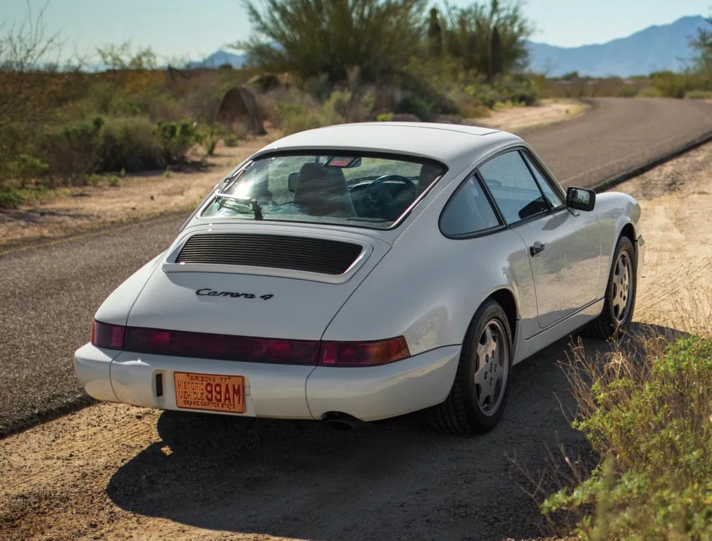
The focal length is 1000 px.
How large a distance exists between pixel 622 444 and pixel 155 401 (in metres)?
2.07

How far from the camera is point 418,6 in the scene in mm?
36188

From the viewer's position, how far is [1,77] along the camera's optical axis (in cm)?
1633

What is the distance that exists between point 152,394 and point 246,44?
33.5 m

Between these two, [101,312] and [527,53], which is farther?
[527,53]

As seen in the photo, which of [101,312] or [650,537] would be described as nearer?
[650,537]

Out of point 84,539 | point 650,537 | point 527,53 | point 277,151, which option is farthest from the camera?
point 527,53

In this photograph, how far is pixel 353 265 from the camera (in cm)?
460

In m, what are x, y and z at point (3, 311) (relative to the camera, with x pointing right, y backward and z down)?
(-2.97, -8.41, 0.35)

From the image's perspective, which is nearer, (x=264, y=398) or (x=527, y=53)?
(x=264, y=398)

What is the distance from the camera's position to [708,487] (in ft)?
10.6

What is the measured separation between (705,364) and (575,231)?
176 cm

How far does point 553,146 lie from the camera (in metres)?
23.1

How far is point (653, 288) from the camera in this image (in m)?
8.54

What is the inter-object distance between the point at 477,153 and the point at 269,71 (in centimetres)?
3227

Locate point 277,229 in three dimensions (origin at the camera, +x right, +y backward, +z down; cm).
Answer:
(-39, -498, -20)

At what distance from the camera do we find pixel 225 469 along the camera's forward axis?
15.8ft

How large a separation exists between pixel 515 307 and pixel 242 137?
2239 cm

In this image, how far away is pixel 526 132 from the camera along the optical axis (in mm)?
28109

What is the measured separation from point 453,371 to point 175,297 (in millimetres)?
1353

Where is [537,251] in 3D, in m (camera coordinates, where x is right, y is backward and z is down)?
(1.02, -5.62, -0.11)

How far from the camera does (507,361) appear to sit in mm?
5281

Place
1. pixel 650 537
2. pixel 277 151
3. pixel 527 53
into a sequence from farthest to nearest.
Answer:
pixel 527 53, pixel 277 151, pixel 650 537
